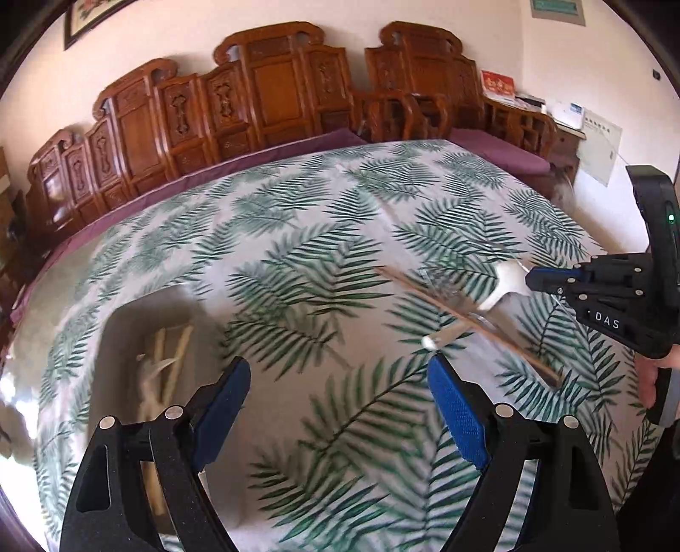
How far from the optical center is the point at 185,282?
292 millimetres

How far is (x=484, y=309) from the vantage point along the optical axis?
0.226 meters

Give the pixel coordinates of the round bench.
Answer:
(103,166)

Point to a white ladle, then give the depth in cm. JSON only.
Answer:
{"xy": [506, 280], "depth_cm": 22.2}

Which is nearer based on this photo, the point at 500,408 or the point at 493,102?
the point at 500,408

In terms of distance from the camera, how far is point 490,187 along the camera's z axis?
1.325 ft

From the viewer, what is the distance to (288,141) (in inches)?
41.36

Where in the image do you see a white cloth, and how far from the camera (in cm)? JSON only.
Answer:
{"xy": [340, 238], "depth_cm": 32.0}

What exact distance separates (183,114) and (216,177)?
451 millimetres

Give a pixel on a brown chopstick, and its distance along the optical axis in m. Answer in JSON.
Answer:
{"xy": [487, 333], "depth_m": 0.207}

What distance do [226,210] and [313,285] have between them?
259mm

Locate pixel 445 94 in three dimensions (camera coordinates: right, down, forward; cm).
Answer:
(57.9, -106.6, 104.5)

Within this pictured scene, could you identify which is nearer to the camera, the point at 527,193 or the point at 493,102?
the point at 527,193

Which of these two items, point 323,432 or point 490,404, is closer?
point 490,404

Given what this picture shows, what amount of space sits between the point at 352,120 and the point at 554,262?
1.125 metres

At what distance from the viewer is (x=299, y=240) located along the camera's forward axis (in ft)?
1.063

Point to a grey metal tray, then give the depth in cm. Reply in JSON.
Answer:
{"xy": [123, 323], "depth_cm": 20.1}

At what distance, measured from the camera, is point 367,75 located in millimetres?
973

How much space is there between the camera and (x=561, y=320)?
8.02 inches

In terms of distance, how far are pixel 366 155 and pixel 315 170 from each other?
5.04 inches

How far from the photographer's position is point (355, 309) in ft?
0.796

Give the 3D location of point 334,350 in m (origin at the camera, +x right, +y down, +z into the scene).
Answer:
(-0.005, 0.051, 0.216)
